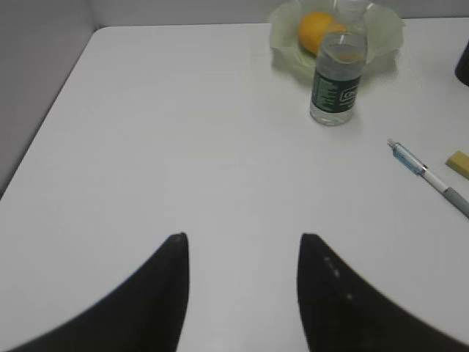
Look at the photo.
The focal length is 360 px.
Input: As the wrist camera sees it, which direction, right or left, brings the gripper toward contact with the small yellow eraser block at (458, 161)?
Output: right
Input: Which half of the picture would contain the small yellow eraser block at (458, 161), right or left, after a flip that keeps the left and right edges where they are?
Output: right
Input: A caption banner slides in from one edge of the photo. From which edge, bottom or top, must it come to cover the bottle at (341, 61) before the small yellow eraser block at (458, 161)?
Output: top
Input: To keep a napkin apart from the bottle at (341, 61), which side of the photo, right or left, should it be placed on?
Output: left
